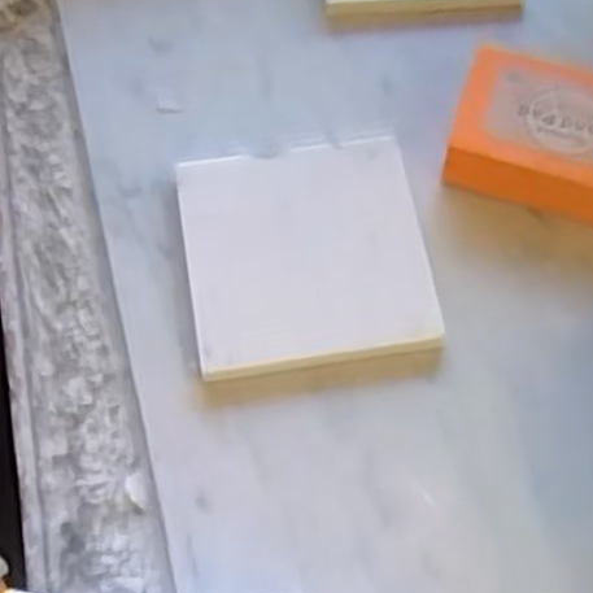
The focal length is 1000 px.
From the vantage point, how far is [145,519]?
15.58 inches

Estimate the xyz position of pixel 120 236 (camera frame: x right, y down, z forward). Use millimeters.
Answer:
(-79, -27, 452)

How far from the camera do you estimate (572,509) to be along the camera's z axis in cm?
38.2

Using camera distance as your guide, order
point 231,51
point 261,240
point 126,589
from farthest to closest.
point 231,51 → point 261,240 → point 126,589

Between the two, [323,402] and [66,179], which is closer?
[323,402]

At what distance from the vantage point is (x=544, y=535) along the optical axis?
1.248ft

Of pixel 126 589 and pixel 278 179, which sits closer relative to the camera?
pixel 126 589

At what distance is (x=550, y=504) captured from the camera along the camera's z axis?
0.384 m

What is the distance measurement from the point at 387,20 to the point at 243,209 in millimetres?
143

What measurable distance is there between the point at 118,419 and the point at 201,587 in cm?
7.7

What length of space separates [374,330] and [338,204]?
0.196ft

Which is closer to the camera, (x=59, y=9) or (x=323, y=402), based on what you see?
(x=323, y=402)

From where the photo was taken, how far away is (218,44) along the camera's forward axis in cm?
47.9

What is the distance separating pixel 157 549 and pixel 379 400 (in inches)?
4.13

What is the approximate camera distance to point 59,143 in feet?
1.568

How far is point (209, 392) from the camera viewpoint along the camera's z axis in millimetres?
413

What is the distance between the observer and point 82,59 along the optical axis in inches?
19.34

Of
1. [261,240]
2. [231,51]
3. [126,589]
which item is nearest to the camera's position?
[126,589]

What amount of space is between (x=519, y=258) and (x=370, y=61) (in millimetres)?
123

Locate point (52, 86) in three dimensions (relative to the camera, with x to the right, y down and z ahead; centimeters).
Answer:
(-11.9, -10.3, 48.8)

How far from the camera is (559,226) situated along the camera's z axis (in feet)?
1.468

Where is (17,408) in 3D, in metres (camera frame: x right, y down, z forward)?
(-0.118, 0.047, 0.429)

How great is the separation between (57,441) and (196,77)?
0.181m
